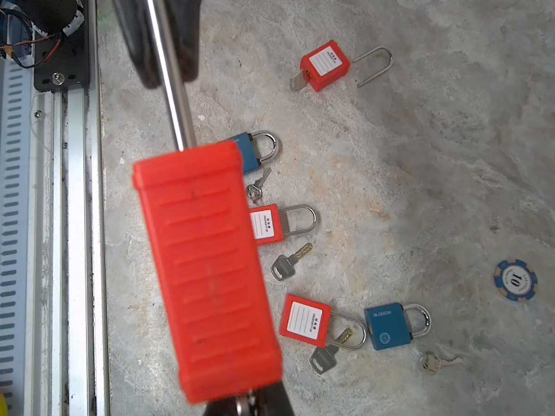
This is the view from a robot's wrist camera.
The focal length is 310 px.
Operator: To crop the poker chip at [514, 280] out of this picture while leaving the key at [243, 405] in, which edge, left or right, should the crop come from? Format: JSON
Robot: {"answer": "right"}
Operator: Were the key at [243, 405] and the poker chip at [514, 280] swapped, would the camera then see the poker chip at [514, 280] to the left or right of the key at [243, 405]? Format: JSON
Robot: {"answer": "left"}
